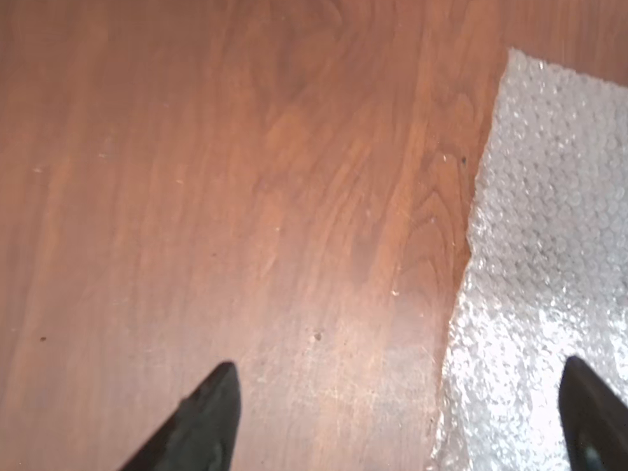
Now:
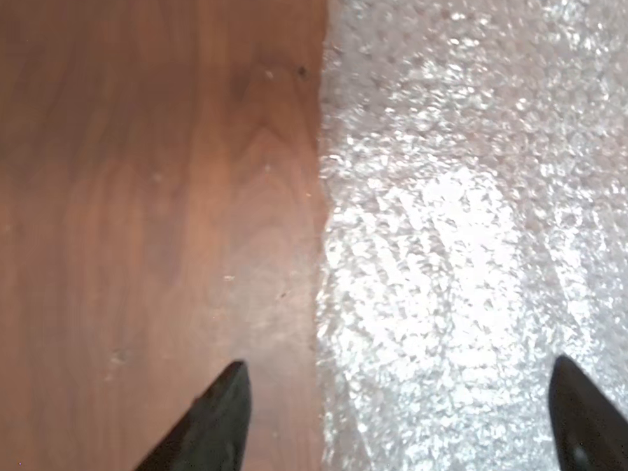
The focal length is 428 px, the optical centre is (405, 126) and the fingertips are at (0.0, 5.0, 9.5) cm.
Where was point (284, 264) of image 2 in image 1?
[430, 292]
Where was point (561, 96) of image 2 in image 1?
[624, 206]
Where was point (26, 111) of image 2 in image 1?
[307, 156]
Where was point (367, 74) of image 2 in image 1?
[504, 168]
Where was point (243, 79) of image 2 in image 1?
[429, 158]
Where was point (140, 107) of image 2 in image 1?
[368, 165]
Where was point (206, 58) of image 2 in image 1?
[411, 141]
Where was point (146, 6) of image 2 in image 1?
[385, 104]
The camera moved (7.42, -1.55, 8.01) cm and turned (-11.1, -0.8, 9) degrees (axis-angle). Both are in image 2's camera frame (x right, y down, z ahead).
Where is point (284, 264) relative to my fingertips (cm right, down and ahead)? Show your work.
Same point in image 1: (430, 292)
Lens distortion: small
Corrected for the turn = (430, 292) rotated by (11.1, 0.8, -9) degrees = (453, 197)
Disparity in x = 453 - 284 = 169 px
Pixels from centre = 453 - 405 = 48 px
Depth = (focal length × move right - pixels from centre × move ahead) / disparity = (428 × 7.42 - 48 × 8.01) / 169 = (3175.76 - 384.48) / 169 = 2791.28 / 169 = 16.5 cm
Right of the camera ≈ -4.7 cm
Down from the camera ≈ 5.0 cm
Offset = (right, down, depth) - fingertips = (-4.7, 5.0, 16.5) - (0.0, 5.0, 9.5) = (-4.7, 0.0, 7.0) cm
Between the fingers? no
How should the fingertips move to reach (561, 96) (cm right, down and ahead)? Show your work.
Same point in image 1: (624, 206)
Lens distortion: small
Corrected for the turn = (624, 206) rotated by (11.1, 0.8, -9) degrees = (633, 87)
Disparity in x = 633 - 561 = 72 px
Pixels from centre = 633 - 405 = 228 px
Depth = (focal length × move right - pixels from centre × move ahead) / disparity = (428 × 7.42 - 228 × 8.01) / 72 = (3175.76 - 1826.28) / 72 = 1349.48 / 72 = 18.7 cm
Right of the camera = (x - centre x) × depth / focal length = (561 - 405) × 18.7 / 428 = 6.8 cm
Down from the camera = (y - centre y) × depth / focal length = (96 - 126) × 18.7 / 428 = -1.3 cm
Offset = (right, down, depth) - fingertips = (6.8, -1.3, 18.7) - (0.0, 5.0, 9.5) = (6.8, -6.3, 9.2) cm
Between the fingers? no
